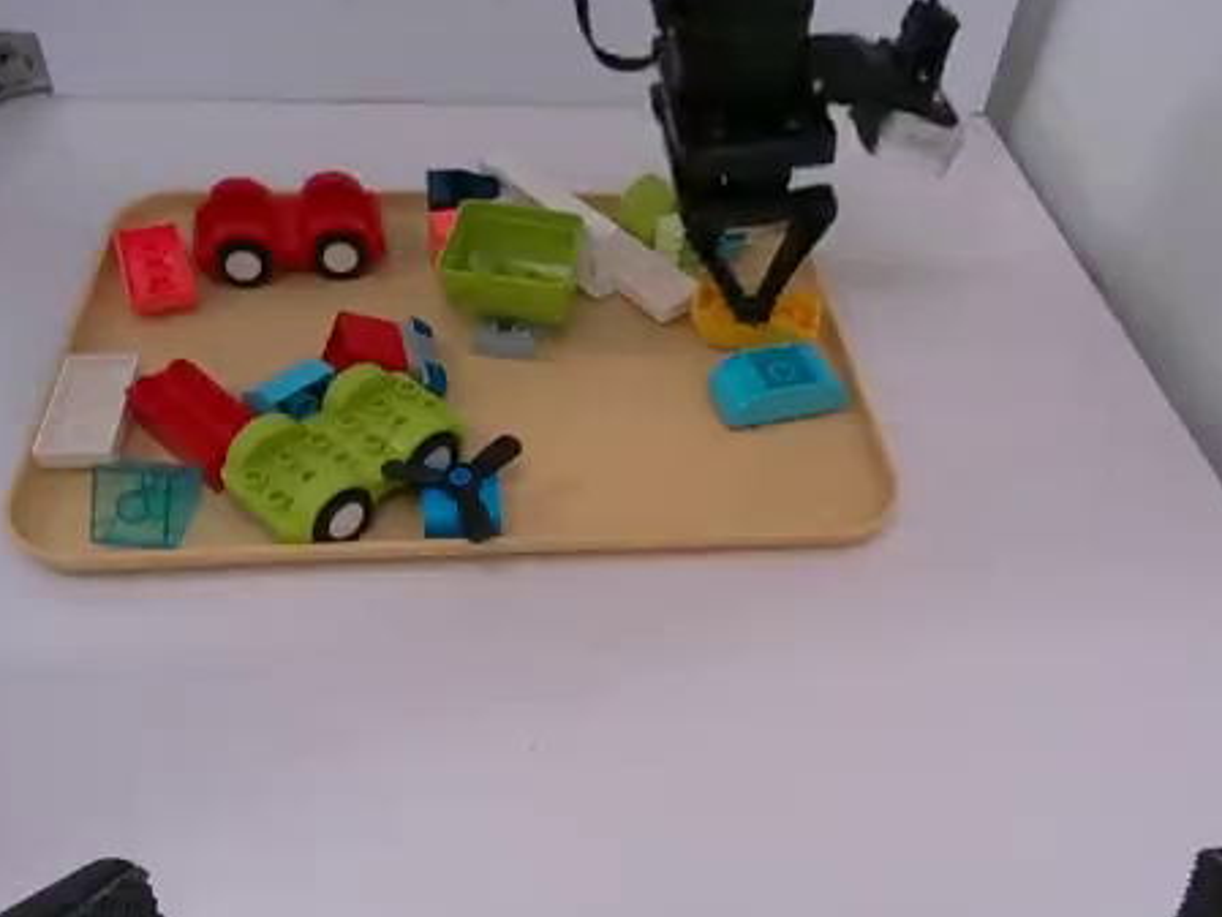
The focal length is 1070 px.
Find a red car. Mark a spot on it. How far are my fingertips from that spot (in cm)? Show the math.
Where the fingertips would meet: at (675, 915), depth ~ 9.5 cm
Red car: at (257, 232), depth ~ 53.8 cm
Forward = object depth - fingertip depth = 53.8 - 9.5 = 44.3 cm
Right of the fingertips ~ -20.8 cm
Down from the fingertips ~ -18.2 cm
Distance = sqrt(forward**2 + right**2 + down**2) = sqrt(44.3**2 + (-20.8)**2 + (-18.2)**2) = 52.2 cm
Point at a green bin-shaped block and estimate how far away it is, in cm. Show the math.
Pixel: (510, 265)
Edges: (443, 253), (575, 272)
Apparent size = sqrt((575 - 443)**2 + (272 - 253)**2) = 133 px
Real size ~ 6.6 cm
Depth = focal length * real size / apparent size = 1070 * 6.6 / 133 = 53.1 cm
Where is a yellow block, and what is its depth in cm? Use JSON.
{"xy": [793, 322], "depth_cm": 54.4}
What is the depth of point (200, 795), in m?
0.370
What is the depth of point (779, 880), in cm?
37.1
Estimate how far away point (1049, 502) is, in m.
0.512
